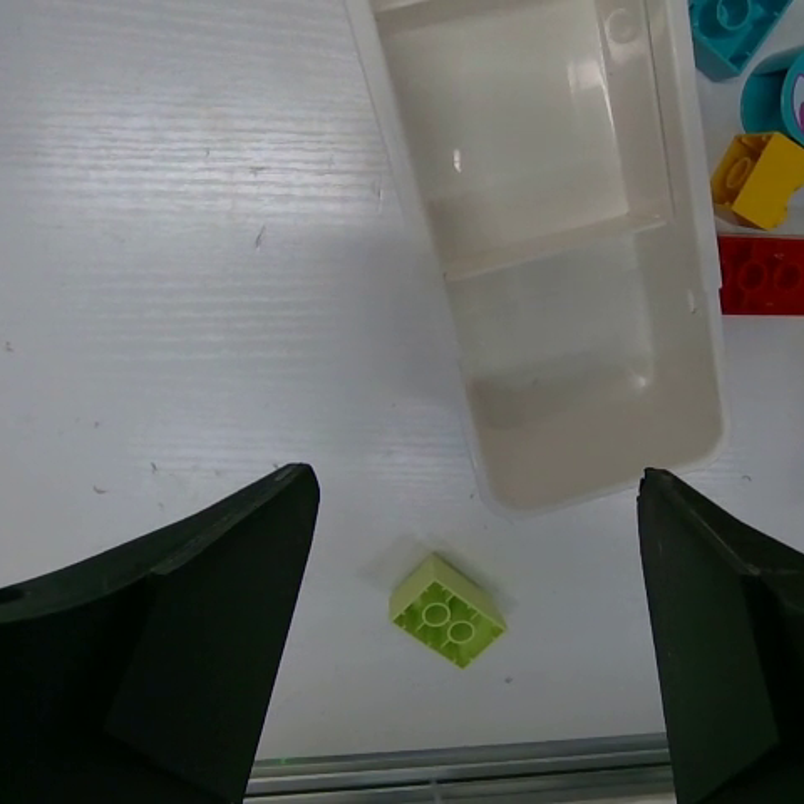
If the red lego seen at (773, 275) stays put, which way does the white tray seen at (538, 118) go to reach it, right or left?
right
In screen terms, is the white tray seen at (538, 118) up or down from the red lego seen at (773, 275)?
up
